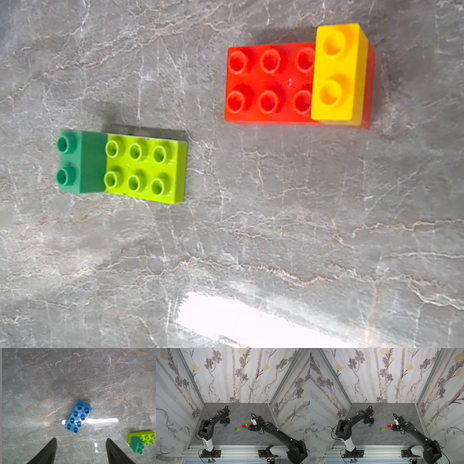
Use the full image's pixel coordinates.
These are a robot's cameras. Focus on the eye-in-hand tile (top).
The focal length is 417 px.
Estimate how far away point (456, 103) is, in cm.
17.1
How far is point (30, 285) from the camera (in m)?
0.290
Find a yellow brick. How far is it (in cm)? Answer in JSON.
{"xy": [335, 72], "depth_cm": 15.2}
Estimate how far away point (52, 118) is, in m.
0.267
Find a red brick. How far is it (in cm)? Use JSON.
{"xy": [268, 81], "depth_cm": 18.4}
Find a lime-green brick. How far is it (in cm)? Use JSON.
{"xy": [145, 169], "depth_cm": 22.7}
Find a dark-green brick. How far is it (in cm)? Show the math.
Pixel: (80, 162)
Edges: (59, 161), (106, 163)
Apparent size = √((106 - 59)² + (163 - 161)²) = 47 px
Physical size ≈ 2.5 cm
Distance = focal length × physical size / apparent size = 417 × 2.5 / 47 = 22.2 cm
